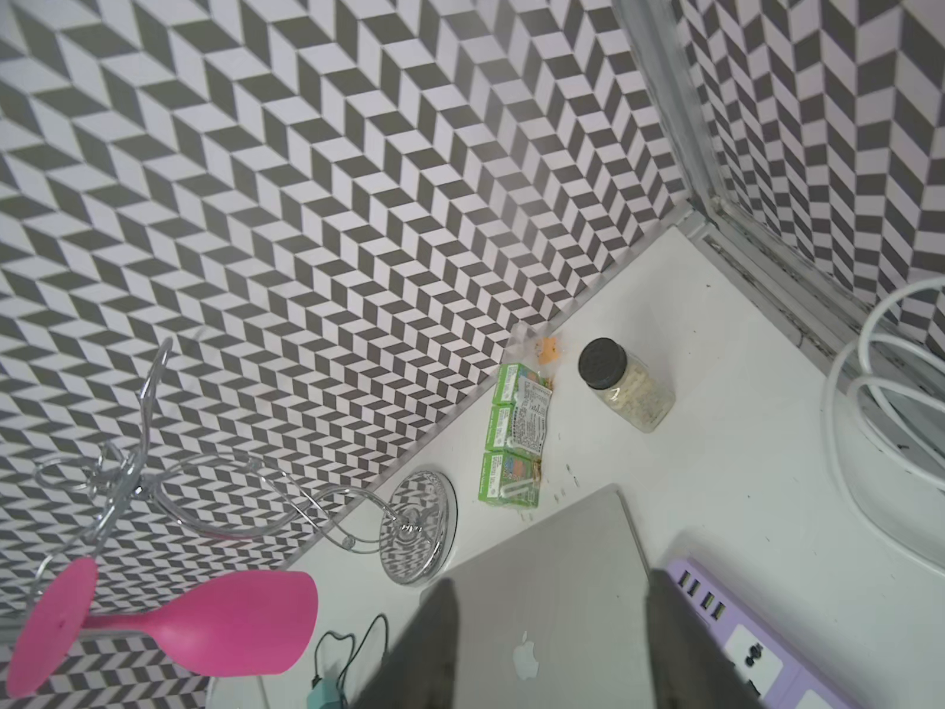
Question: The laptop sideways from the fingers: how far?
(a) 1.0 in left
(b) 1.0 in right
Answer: (b) 1.0 in right

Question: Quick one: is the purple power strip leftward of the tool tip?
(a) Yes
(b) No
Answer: (b) No

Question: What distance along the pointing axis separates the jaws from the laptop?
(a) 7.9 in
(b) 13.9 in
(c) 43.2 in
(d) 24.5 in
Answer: (a) 7.9 in

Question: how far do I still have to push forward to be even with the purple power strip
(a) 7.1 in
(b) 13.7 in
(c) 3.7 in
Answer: (c) 3.7 in

